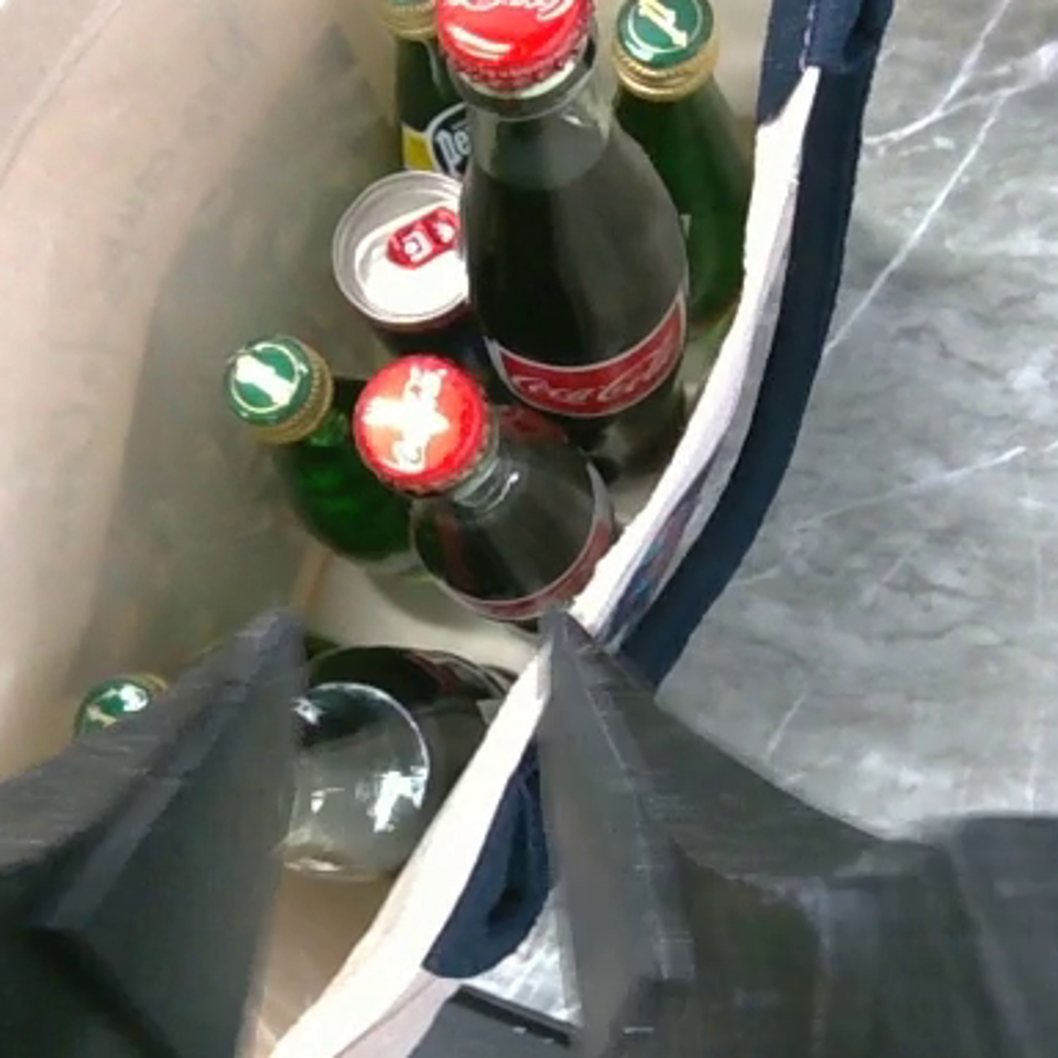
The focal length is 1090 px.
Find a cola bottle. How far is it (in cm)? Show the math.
Location: (571, 224)
Edge pixels: (462, 220), (664, 191)
Apparent span = √((664 − 462)² + (220 − 191)²) = 204 px
True span ≈ 4.8 cm
Distance from the camera = focal length × true span / apparent span = 1090 × 4.8 / 204 = 25.6 cm
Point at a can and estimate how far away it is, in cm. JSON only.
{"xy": [398, 238], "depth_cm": 34.8}
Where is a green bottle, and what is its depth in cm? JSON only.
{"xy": [673, 111], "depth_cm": 30.5}
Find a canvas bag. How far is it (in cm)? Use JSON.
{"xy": [37, 491], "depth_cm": 29.3}
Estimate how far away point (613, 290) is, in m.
0.262
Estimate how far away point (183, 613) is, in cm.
38.1
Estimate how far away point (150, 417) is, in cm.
33.8
